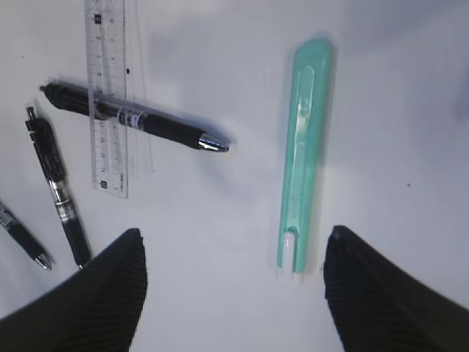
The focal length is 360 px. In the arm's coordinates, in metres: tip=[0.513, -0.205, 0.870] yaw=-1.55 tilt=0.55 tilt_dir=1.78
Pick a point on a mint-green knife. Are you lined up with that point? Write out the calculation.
Mint-green knife: pixel (305, 151)
Spot straight below the gripper: (303, 153)
Gap right in the picture ≈ 0.000 m
Gap up in the picture ≈ 0.001 m
Picture right, in the arm's axes = (cos(yaw), sin(yaw)) = (cos(-1.55), sin(-1.55)) = (0.021, -1.000)
Picture up, in the arm's axes = (-sin(yaw), cos(yaw)) = (1.000, 0.021)
Move = gap right · picture right + gap up · picture up = 0.000 · (0.021, -1.000) + 0.001 · (1.000, 0.021) = (0.001, 0.000) m
Goal = tip + move = (0.513, -0.205) + (0.001, 0.000) = (0.514, -0.205) m
Distance to move = √(0.001² + 0.000²) = 0.001 m
Lined up (within 0.02 m)? 0.001 < 0.02, so yes
